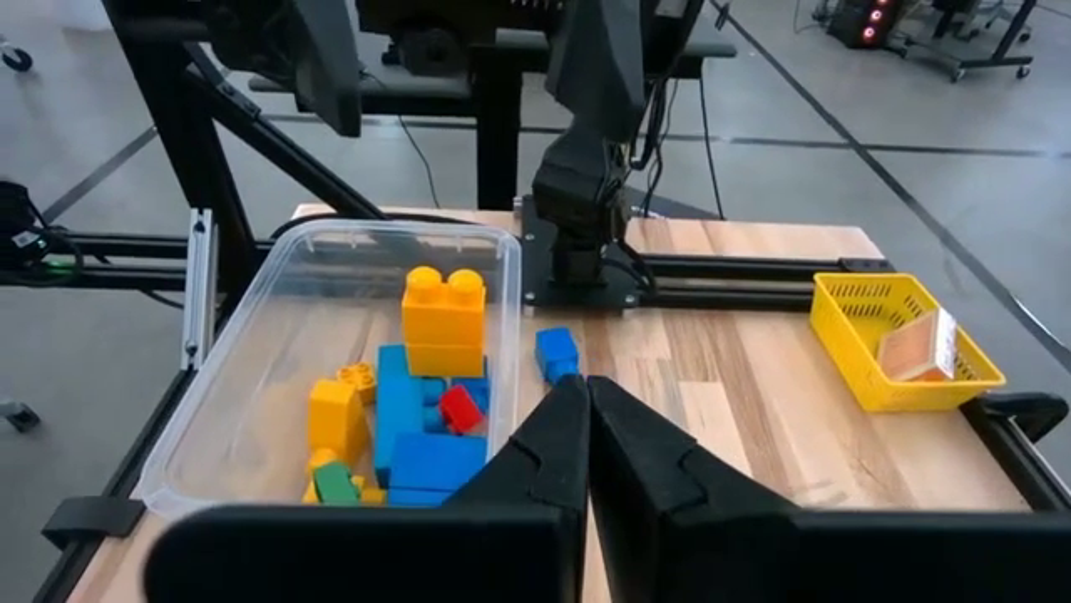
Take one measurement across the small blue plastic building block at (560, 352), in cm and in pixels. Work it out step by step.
Physical span ≈ 4.0 cm
Endpoints: (537, 361), (577, 347)
Span in pixels = √((577 − 537)² + (361 − 347)²) = 42 px
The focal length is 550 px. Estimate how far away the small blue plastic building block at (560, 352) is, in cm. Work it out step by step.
Distance from the camera = focal length × physical span / span in pixels = 550 × 4.0 / 42 = 52.4 cm
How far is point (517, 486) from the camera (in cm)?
6.2
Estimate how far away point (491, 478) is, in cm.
6.4
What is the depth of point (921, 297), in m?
0.566
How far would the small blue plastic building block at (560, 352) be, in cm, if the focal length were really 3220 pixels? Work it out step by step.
Distance from the camera = focal length × physical span / span in pixels = 3220 × 4.0 / 42 = 306.7 cm
